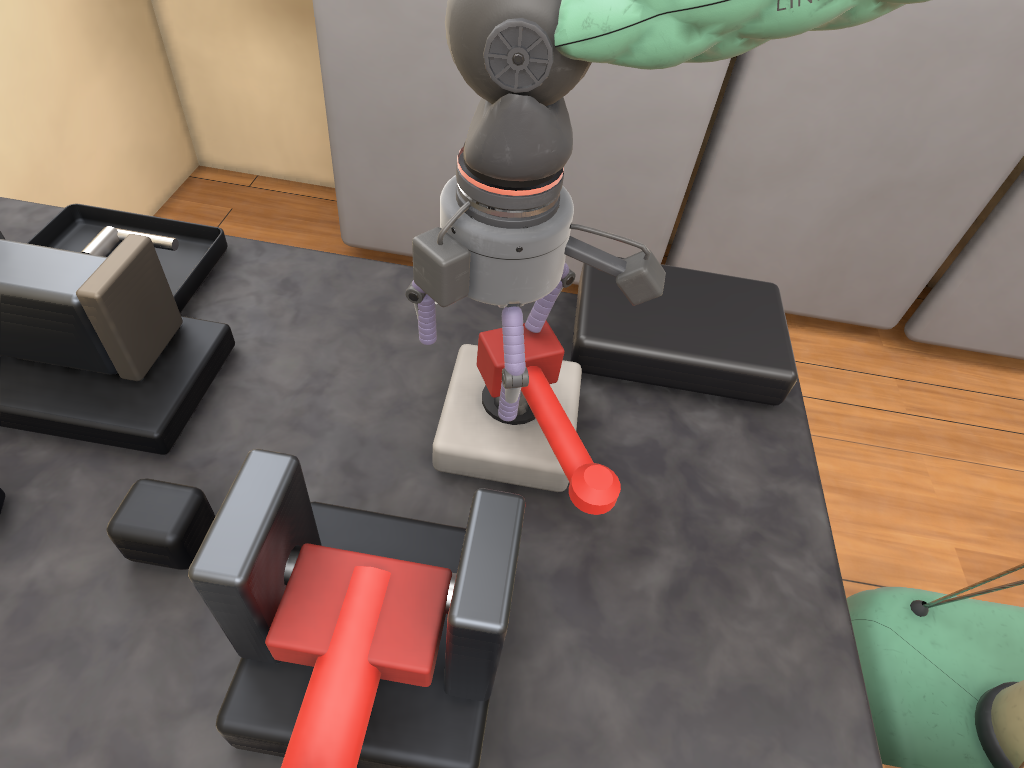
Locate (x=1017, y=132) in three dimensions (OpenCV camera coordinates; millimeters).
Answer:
(1087, -541, 1381)

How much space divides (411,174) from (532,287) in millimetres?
1341

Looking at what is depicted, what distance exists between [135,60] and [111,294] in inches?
64.70

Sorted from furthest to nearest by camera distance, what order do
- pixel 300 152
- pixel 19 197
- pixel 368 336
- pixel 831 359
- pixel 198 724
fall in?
pixel 300 152 > pixel 831 359 > pixel 19 197 > pixel 368 336 > pixel 198 724

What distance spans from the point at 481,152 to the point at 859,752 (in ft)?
1.54

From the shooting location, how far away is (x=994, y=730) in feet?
3.16

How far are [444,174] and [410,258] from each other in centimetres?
36.7

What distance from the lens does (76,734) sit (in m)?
0.41

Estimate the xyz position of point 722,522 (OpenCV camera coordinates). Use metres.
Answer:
(0.183, 0.120, 0.559)

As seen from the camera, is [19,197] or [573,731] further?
[19,197]

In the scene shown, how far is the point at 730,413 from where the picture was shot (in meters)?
0.64

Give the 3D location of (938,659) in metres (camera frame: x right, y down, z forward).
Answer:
(0.703, 0.454, 1.059)

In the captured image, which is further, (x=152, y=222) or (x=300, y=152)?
(x=300, y=152)

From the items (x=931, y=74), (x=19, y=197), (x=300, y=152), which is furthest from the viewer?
(x=300, y=152)

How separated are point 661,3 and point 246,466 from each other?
30.8 centimetres

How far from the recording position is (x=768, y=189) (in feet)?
5.10

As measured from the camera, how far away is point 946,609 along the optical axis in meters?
1.12

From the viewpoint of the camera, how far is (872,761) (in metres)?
0.44

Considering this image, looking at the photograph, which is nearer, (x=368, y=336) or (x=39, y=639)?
(x=39, y=639)

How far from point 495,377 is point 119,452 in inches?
12.98

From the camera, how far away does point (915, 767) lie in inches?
37.46

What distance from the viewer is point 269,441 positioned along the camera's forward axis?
22.35 inches

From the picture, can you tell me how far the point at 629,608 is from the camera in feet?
1.64
